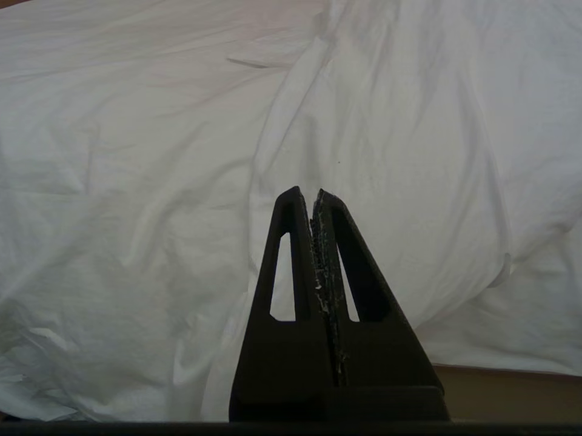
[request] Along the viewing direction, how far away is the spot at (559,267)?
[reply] I'd estimate 41.3 cm.
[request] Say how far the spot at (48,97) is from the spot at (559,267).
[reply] I'd say 60.3 cm.
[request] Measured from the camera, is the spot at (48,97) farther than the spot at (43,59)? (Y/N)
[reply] N
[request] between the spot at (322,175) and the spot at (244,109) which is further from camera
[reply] The spot at (244,109) is further.
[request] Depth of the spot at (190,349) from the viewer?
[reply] It's 41.5 cm away.
